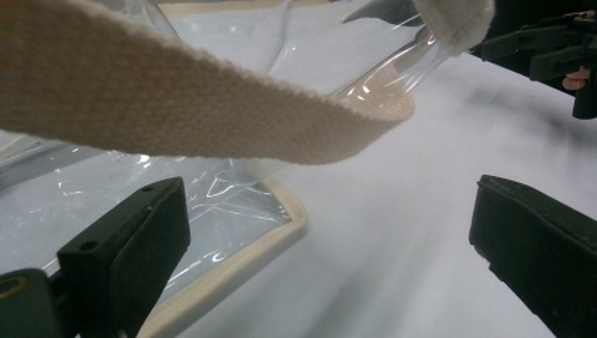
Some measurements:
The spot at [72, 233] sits 6.0 inches from the camera.
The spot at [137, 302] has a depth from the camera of 2.6 inches.
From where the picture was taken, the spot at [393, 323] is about 6.1 inches away.
